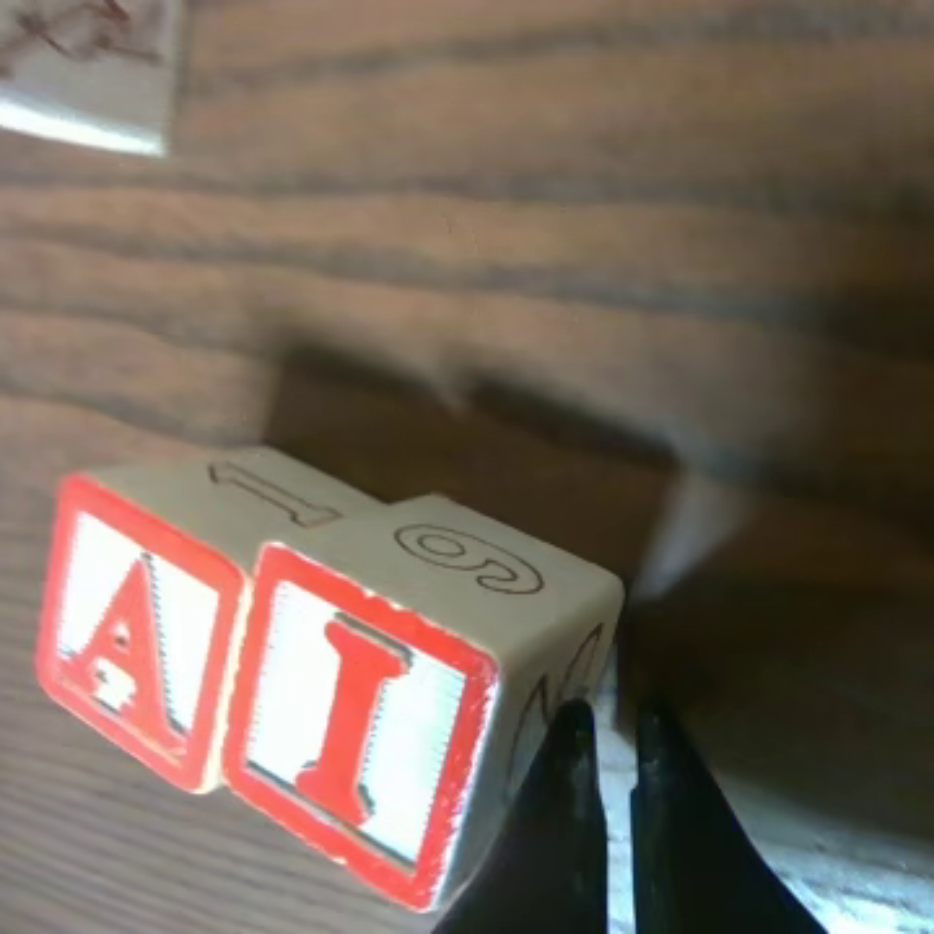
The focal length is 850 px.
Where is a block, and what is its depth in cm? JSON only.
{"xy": [431, 621], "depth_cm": 7.8}
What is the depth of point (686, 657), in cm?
9.9
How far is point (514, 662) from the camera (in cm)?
7.7
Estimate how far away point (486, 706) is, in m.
0.08
